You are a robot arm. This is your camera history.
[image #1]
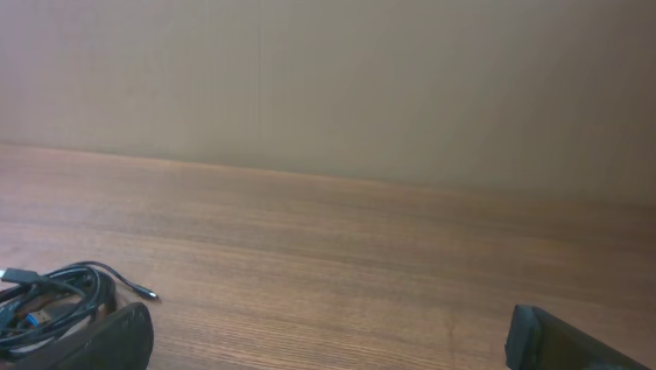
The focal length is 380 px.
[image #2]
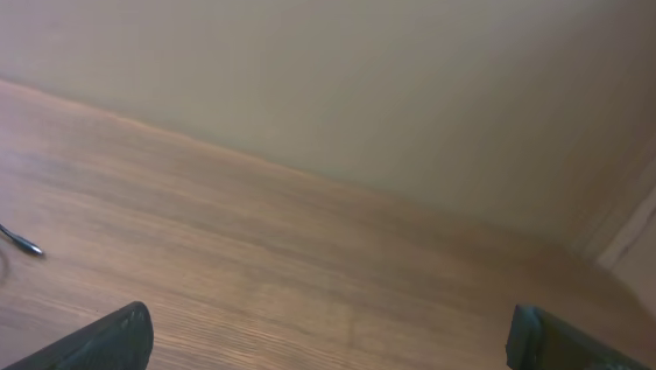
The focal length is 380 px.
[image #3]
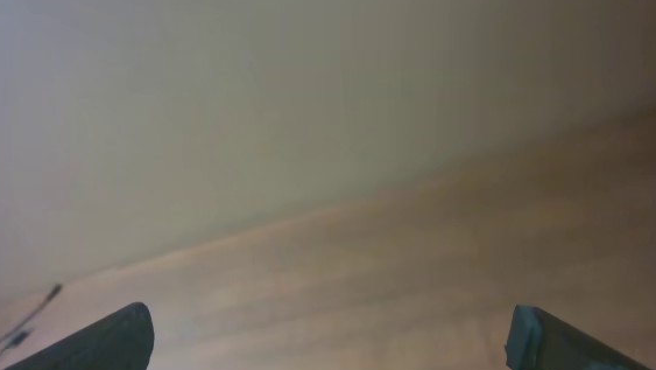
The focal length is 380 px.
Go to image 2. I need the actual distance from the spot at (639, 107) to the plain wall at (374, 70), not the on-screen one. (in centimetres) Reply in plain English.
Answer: 41.1 centimetres
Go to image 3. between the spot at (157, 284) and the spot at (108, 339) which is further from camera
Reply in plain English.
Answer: The spot at (157, 284).
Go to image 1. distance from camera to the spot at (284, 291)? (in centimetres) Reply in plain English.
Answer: It's about 38.0 centimetres away.
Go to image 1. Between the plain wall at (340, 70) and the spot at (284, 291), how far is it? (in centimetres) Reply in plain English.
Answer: I'd say 34.9 centimetres.
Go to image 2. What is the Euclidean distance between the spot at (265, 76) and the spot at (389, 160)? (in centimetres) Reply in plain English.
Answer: Looks like 24.0 centimetres.
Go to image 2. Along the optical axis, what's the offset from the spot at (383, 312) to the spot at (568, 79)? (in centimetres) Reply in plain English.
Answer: The spot at (568, 79) sits 17.2 centimetres further back.
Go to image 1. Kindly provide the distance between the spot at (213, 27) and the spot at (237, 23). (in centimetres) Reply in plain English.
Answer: My estimate is 3.9 centimetres.
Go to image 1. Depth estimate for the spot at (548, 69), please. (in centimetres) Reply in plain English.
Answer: It's about 52.7 centimetres away.
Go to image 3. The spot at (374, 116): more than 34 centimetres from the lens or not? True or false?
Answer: True
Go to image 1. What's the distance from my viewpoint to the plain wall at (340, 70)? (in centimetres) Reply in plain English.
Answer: The depth is 57.7 centimetres.
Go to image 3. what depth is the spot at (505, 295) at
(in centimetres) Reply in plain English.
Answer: The camera is 38.4 centimetres from the spot at (505, 295).
